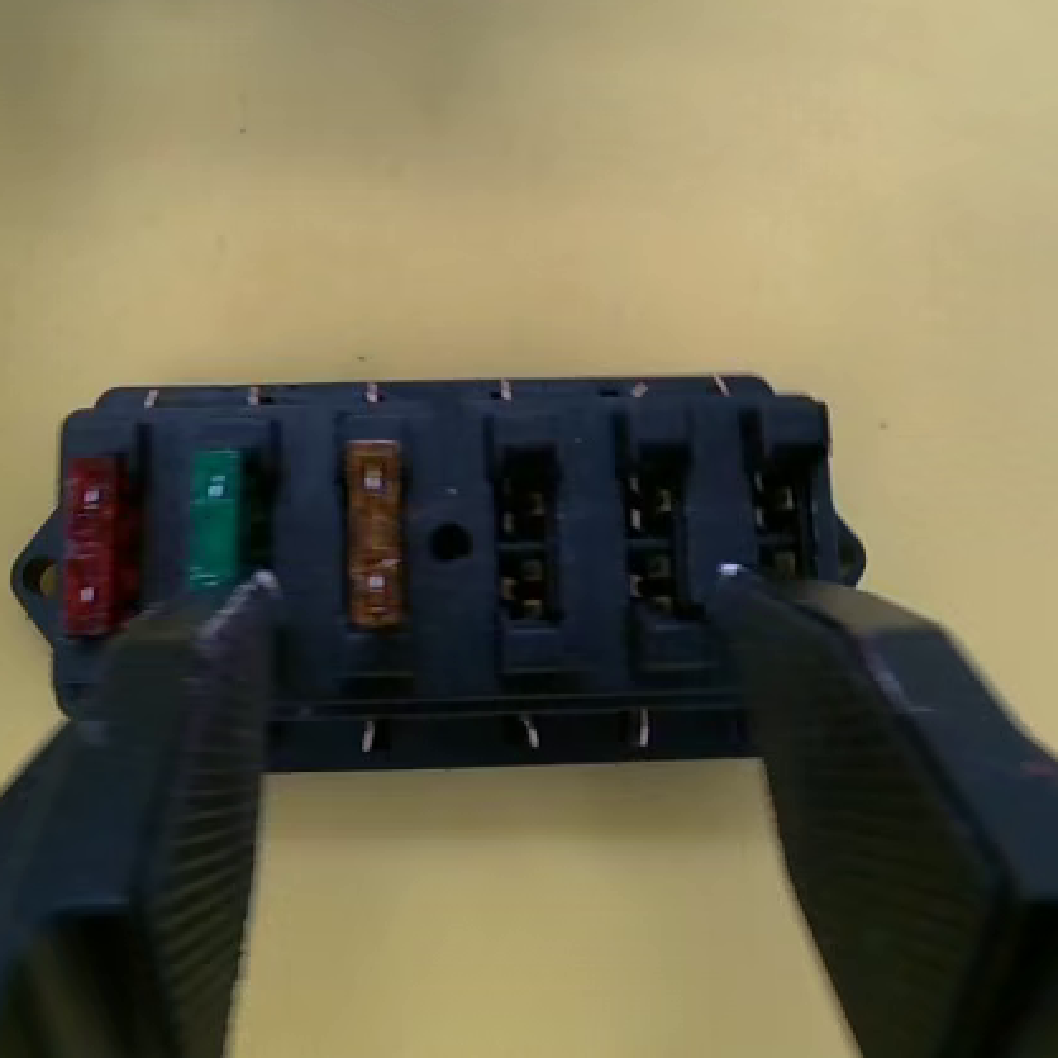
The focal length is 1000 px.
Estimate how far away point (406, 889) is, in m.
0.13
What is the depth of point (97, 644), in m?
0.11
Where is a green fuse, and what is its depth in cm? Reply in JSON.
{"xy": [218, 469], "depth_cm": 11.5}
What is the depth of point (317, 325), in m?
0.15
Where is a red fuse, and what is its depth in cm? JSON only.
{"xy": [99, 580], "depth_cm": 11.2}
